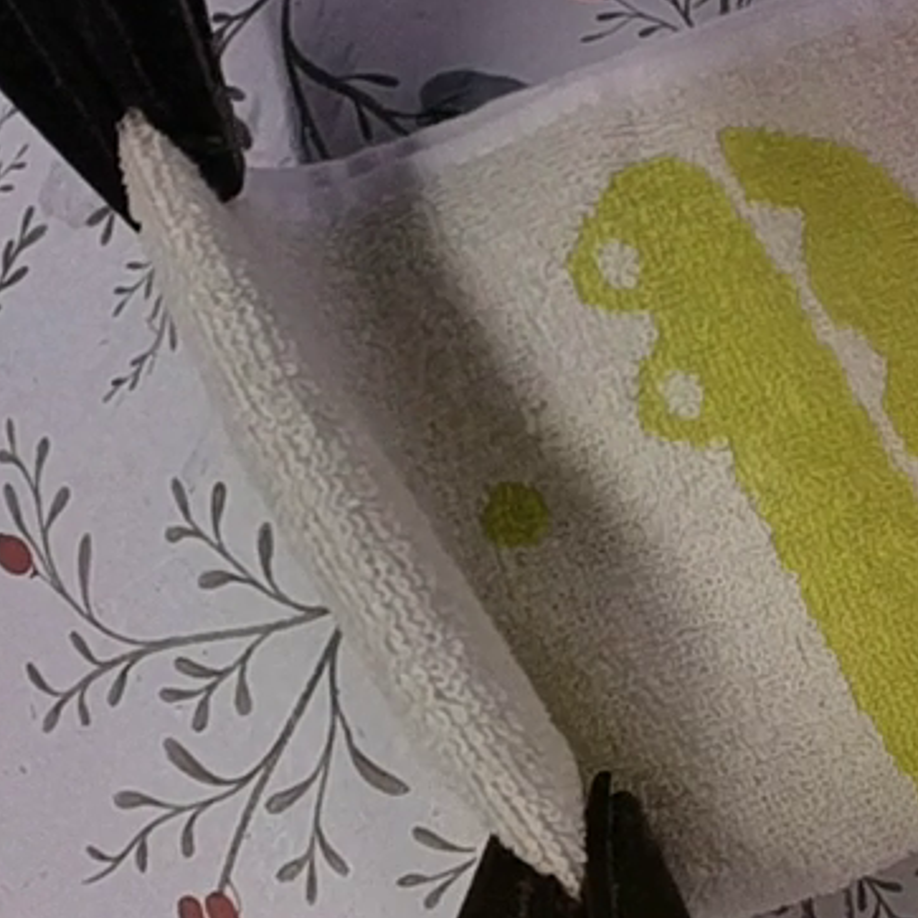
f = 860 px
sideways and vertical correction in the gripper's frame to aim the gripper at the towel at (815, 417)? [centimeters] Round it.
3 to the right, 3 up
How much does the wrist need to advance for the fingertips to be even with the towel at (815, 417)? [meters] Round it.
0.04
